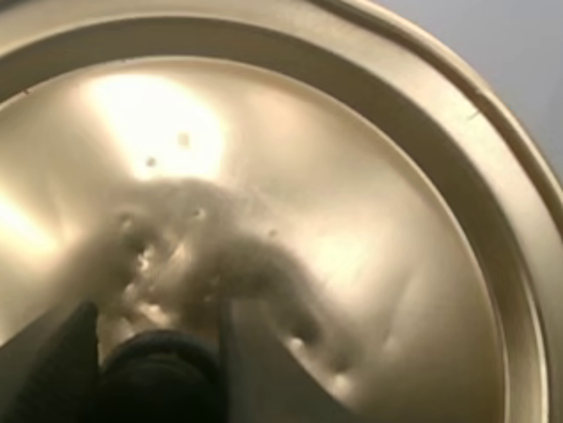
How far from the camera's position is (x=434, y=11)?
1.685 ft

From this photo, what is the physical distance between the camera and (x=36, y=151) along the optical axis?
0.14m

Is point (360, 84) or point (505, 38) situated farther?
point (505, 38)

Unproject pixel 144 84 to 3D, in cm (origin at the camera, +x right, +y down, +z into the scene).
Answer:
(-2.9, -2.7, 14.1)

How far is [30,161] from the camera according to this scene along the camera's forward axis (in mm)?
140

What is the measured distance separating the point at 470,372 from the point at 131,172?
0.08m

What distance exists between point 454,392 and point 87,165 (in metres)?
0.09

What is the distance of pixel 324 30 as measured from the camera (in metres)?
0.13

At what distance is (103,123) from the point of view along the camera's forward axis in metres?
0.14

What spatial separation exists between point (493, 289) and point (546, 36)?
0.47 meters

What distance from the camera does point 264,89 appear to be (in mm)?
142

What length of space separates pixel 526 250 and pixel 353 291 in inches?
1.34

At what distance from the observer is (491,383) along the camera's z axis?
142 mm

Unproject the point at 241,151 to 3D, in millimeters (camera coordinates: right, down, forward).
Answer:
(-8, -13, 141)

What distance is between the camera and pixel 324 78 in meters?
0.14

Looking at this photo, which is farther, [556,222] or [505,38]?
[505,38]

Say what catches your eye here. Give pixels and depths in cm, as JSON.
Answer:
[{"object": "gold lid", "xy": [185, 161], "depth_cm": 14.1}]
